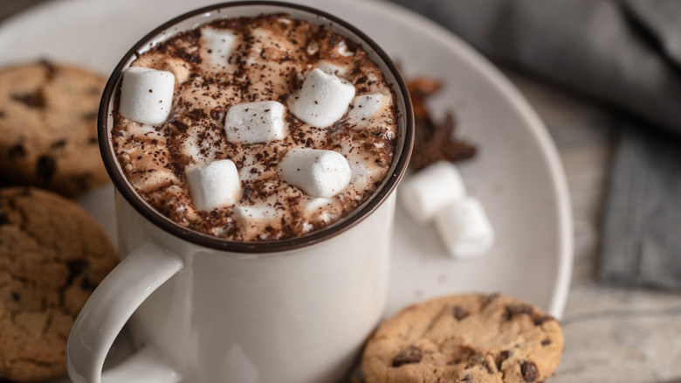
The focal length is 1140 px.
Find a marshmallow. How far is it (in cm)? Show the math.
Pixel: (315, 171)
Endpoints: (279, 163), (349, 178)
Size in pixels = √((349 - 279)² + (178 - 163)²) = 72 px
Real size ≈ 1.8 cm
Distance from the camera = focal length × real size / size in pixels = 1140 × 1.8 / 72 = 28.5 cm
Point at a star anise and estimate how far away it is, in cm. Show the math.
Pixel: (432, 131)
Endpoints: (416, 78), (443, 159)
Size in pixels = √((443 - 416)² + (159 - 78)²) = 85 px
Real size ≈ 3.0 cm
Distance from the camera = focal length × real size / size in pixels = 1140 × 3.0 / 85 = 40.2 cm
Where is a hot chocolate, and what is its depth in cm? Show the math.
Pixel: (255, 127)
Endpoints: (111, 129), (394, 127)
Size in pixels = √((394 - 111)² + (129 - 127)²) = 283 px
Real size ≈ 7.2 cm
Distance from the camera = focal length × real size / size in pixels = 1140 × 7.2 / 283 = 29.0 cm
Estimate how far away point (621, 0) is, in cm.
45.3
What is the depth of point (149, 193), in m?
0.279
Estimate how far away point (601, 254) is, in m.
0.407
